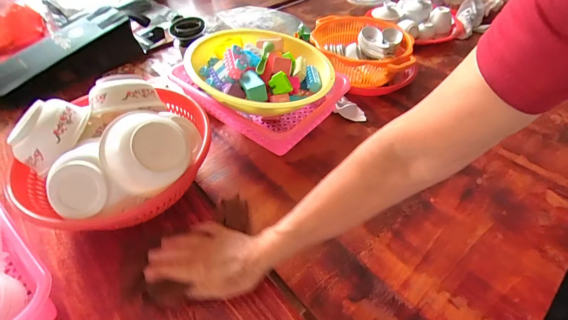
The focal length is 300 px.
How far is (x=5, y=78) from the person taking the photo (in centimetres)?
61.7

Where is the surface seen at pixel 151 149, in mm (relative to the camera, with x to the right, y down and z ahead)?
(-151, -12, 342)

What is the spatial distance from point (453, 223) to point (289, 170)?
0.853 feet

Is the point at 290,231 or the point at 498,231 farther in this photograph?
the point at 498,231

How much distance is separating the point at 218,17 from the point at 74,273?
61.7 centimetres

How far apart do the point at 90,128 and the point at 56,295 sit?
233 mm

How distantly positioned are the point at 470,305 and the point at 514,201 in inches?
7.87

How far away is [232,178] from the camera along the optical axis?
0.498 m

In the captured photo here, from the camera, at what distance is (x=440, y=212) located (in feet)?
1.474

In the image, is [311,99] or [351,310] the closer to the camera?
[351,310]

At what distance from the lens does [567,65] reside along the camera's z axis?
0.181 m

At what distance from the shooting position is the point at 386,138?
0.938 feet

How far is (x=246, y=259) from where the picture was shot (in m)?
0.344

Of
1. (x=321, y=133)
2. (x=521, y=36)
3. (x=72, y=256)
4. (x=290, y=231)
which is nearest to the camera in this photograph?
(x=521, y=36)

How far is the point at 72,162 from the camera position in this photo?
0.340m

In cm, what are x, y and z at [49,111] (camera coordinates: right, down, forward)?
(-29.2, -6.0, 37.4)

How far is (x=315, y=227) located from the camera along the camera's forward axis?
0.324 metres

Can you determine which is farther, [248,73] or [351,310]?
[248,73]

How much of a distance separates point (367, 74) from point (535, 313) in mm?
469

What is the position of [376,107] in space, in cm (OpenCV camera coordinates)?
(19.0, -10.7, 61.5)

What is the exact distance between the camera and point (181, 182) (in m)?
0.379

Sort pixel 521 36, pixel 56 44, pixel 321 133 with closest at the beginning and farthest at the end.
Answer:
1. pixel 521 36
2. pixel 321 133
3. pixel 56 44

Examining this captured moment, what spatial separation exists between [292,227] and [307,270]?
0.325 feet
